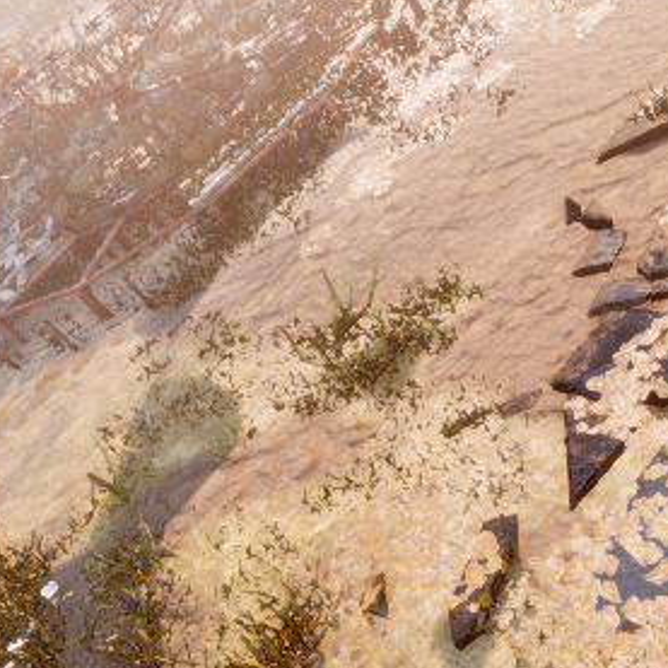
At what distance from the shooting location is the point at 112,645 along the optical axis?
7898 mm

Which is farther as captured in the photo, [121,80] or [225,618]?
[121,80]

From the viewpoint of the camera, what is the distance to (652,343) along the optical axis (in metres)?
7.15

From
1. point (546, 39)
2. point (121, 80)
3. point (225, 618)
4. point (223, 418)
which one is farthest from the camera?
point (121, 80)

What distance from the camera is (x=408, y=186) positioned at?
11907mm

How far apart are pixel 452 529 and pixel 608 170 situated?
5.55 m

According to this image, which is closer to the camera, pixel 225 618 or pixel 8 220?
pixel 225 618

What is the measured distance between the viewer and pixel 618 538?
5.78 meters

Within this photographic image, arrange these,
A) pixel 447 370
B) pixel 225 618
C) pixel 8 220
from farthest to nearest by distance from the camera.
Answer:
pixel 8 220 → pixel 447 370 → pixel 225 618

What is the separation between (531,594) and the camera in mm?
5734

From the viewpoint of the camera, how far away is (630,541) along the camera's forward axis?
5685 mm

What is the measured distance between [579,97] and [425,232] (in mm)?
3130

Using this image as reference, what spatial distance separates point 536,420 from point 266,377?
14.3 ft

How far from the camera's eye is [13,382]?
53.4 ft

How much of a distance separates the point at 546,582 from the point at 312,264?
7005 millimetres

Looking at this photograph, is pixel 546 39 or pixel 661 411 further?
pixel 546 39

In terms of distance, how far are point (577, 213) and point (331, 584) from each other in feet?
17.6

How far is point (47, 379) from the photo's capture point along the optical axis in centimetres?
1527

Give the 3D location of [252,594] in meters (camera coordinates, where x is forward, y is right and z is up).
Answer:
(6.85, -0.73, -2.39)

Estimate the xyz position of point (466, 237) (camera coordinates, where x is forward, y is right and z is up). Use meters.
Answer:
(10.54, 1.81, 1.25)

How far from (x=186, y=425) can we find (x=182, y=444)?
0.38m

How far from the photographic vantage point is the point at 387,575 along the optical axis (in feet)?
21.2

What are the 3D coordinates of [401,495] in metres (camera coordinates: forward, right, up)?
(7.03, 0.64, -1.52)
